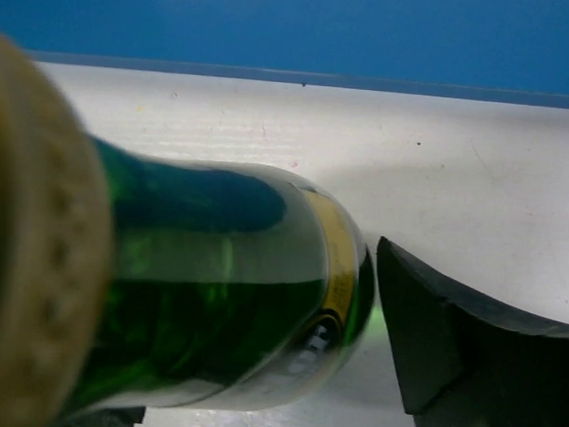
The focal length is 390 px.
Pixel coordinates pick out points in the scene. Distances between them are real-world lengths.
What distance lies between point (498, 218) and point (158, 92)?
19.0cm

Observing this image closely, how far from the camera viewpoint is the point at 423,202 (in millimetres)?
185

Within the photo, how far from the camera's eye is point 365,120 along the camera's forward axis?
19.7 cm

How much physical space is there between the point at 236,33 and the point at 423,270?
0.17m

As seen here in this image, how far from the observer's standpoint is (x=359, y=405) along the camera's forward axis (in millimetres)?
173

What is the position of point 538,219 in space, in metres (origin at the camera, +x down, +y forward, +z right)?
(0.003, 0.175, 0.117)

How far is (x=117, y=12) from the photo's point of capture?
225mm

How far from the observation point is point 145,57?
217 mm

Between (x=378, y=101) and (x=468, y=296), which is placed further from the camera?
(x=378, y=101)

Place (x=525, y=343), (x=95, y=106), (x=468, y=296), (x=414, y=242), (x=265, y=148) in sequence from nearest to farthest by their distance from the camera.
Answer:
(x=525, y=343) < (x=468, y=296) < (x=414, y=242) < (x=265, y=148) < (x=95, y=106)

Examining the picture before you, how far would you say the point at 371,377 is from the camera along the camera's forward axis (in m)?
0.17

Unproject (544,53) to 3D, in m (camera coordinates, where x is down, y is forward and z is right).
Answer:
(-0.077, 0.181, 0.125)

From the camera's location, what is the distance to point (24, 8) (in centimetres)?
23.6

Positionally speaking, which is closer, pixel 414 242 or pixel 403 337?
pixel 403 337

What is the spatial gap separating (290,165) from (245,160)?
24 mm

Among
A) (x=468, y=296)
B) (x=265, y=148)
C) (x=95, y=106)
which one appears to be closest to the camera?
(x=468, y=296)

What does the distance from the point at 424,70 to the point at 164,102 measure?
0.14 m

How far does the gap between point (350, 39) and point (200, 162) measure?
0.10m

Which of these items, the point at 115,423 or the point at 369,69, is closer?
the point at 115,423

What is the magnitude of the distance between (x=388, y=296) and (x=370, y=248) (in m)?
0.06

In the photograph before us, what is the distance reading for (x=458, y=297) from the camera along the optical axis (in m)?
0.09

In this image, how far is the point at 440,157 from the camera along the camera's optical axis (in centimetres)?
18.7

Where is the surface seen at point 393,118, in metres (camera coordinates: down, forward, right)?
(-0.048, 0.194, 0.055)
